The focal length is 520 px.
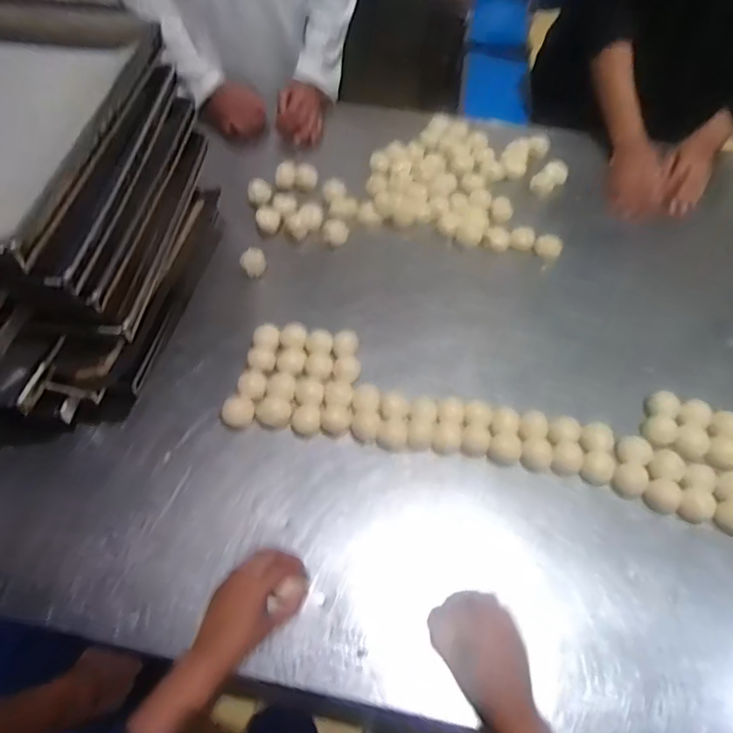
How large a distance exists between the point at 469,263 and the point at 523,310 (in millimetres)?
119

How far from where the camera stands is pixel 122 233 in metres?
0.613

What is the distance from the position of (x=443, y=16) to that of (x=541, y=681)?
1576mm

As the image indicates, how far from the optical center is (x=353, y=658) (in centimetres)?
57.7

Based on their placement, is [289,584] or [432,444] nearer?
[289,584]

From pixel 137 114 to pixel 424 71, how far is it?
1.168m

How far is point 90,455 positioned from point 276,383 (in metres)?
0.257

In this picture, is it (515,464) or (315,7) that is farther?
(315,7)

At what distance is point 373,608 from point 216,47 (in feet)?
3.468

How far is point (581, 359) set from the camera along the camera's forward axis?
2.698 feet

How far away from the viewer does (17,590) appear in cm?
59.6

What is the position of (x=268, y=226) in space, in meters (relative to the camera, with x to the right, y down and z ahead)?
(-0.166, -0.237, 0.884)

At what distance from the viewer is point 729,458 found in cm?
68.8

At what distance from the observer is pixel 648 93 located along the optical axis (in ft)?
3.429

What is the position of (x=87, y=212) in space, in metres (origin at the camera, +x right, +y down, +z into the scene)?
(-0.287, -0.157, 0.534)

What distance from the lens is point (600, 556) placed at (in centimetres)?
64.8

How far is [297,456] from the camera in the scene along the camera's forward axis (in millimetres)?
702

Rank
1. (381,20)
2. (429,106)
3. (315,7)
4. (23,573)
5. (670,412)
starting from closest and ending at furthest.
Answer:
(23,573) < (670,412) < (315,7) < (381,20) < (429,106)

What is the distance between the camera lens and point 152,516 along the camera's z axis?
64.8 centimetres

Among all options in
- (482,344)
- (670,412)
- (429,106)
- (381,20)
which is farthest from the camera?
(429,106)

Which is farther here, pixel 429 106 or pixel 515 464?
pixel 429 106

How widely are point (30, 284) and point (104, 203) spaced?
0.125 metres

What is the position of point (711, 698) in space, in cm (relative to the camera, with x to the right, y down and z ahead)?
(36.9, 35.5, 55.7)
